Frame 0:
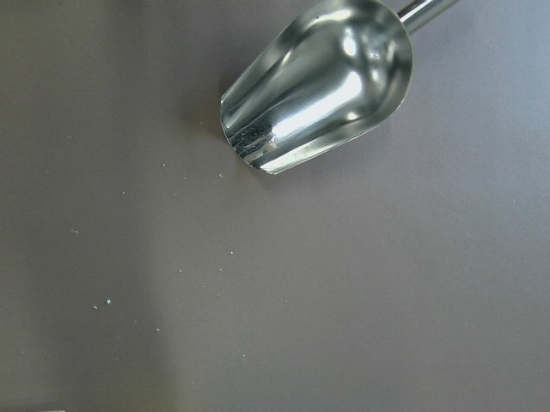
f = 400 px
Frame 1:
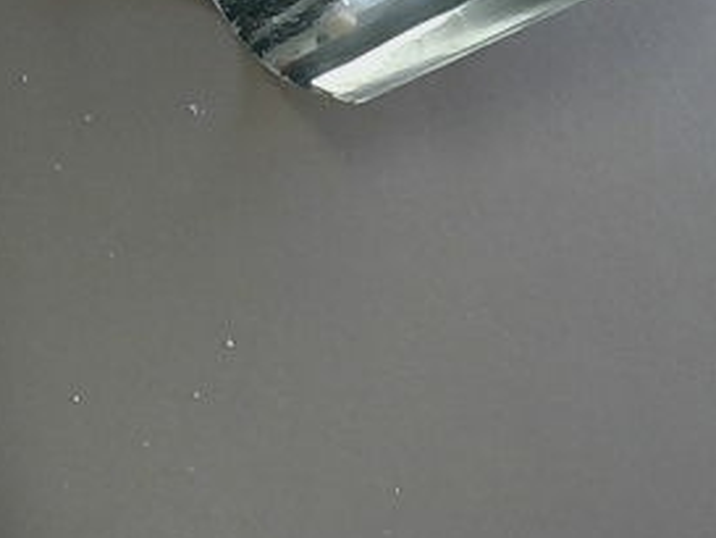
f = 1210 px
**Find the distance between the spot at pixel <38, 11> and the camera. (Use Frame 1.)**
30.7 cm

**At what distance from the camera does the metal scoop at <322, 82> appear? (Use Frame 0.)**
29.3 cm

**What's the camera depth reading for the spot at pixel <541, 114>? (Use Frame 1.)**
32.8 cm

